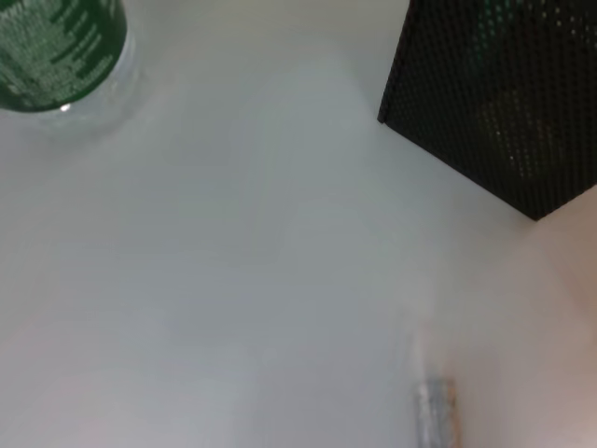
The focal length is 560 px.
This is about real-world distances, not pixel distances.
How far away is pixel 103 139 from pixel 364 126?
10.0 cm

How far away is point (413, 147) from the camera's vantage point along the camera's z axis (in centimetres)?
21.5

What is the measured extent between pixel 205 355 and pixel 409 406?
7.2cm

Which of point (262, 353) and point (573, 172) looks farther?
point (262, 353)

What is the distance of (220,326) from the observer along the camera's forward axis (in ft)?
0.652

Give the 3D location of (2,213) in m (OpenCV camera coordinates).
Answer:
(-0.111, -0.004, 0.210)

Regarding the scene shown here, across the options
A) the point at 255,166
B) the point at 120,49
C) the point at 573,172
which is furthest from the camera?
the point at 255,166

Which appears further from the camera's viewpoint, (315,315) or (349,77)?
(349,77)

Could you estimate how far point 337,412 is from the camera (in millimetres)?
191

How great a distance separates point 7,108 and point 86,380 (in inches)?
3.69

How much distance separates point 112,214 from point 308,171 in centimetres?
7.4

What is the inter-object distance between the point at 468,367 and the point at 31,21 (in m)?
0.170

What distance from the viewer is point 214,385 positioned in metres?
0.194

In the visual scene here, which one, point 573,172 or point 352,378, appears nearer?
point 573,172

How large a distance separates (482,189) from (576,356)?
0.066 metres

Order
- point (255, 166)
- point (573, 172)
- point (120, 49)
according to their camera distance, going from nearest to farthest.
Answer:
1. point (573, 172)
2. point (120, 49)
3. point (255, 166)

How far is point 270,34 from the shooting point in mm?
228

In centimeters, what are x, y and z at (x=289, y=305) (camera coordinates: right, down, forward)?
(-0.5, 2.9, 20.1)

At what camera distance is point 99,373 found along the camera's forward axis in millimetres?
195

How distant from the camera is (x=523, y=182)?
0.622ft

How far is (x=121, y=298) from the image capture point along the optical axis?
201 mm

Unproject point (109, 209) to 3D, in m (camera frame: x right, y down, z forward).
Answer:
(-0.072, -0.006, 0.210)

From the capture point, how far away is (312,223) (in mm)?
208
